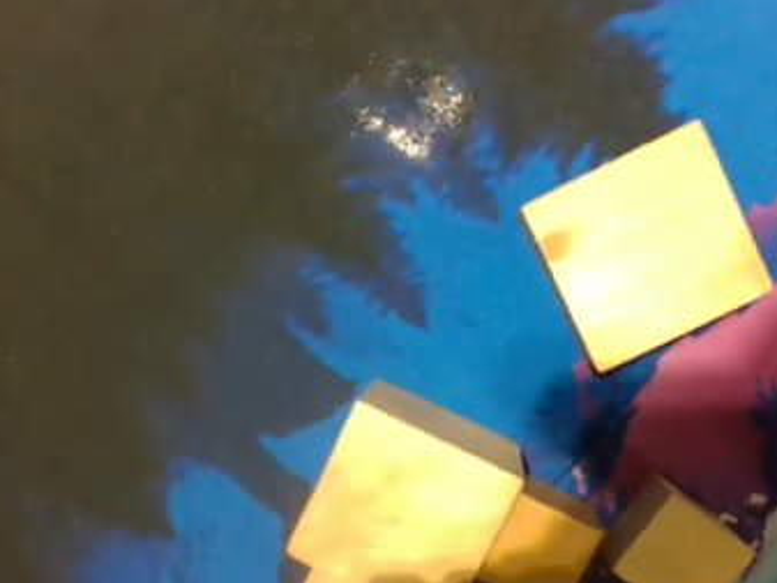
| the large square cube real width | 2.0 inches |
